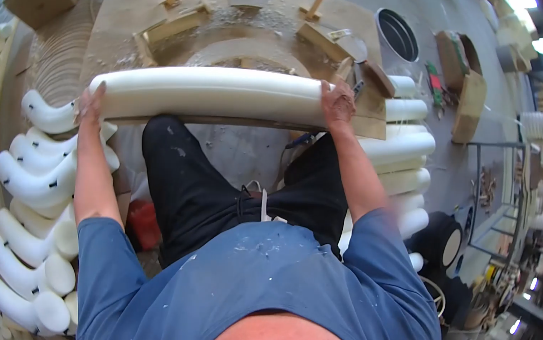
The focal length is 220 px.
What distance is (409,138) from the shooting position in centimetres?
105.8

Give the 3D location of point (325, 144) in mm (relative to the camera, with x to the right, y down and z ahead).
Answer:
(159, -76, 633)

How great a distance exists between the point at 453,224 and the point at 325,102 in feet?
4.351

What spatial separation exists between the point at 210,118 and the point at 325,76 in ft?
1.385

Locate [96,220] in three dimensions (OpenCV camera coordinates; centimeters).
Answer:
(-28.9, 8.0, 27.7)

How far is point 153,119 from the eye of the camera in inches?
18.77

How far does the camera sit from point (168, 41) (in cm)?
56.6

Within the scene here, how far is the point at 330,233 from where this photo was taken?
1.786 feet

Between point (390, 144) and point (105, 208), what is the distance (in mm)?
1210

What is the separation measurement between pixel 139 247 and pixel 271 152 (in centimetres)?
82.7

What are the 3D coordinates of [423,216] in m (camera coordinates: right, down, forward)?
(0.973, 0.268, 1.136)

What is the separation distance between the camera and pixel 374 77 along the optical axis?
0.742 metres

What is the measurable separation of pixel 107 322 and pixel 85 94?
21.01 inches

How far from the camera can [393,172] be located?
3.686 feet

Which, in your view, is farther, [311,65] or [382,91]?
[382,91]

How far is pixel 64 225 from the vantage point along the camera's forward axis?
0.507 m

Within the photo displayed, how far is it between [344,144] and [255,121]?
0.803 ft

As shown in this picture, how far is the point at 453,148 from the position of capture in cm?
148.0

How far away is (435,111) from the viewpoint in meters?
1.352
